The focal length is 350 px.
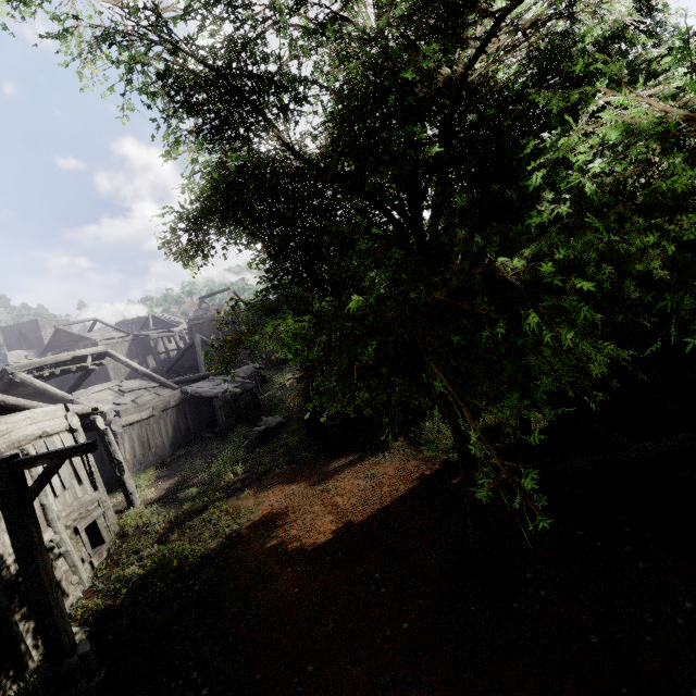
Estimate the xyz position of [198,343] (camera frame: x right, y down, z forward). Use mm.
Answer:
(-12535, -410, 29172)

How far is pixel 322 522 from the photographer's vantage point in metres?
10.3

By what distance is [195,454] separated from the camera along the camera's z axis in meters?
18.4

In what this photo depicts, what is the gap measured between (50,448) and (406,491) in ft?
34.4

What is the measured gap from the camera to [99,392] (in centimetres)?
1747

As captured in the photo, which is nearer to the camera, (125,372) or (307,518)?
(307,518)

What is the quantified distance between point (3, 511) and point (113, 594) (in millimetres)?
5020

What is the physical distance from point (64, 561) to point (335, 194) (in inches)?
455

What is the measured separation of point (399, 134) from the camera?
12.2 feet

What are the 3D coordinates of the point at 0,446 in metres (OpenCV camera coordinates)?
(-8.14, 2.31, 8.16)

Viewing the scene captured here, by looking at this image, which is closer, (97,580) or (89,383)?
(97,580)

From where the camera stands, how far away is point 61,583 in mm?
8750

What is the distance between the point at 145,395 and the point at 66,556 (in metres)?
10.7

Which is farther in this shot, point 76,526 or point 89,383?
point 89,383

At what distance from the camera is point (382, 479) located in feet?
39.3

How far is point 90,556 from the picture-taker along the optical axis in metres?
10.2

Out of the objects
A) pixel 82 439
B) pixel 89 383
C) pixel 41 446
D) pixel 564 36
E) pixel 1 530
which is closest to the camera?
pixel 564 36

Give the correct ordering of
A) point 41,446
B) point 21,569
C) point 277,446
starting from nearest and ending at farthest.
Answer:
point 21,569, point 41,446, point 277,446

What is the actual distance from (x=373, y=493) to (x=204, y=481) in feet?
25.3

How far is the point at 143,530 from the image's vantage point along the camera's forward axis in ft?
39.1

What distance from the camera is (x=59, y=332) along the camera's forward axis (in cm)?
4069

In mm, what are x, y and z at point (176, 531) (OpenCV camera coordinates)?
(-5556, 5944, 11289)

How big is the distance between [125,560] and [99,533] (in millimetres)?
1514
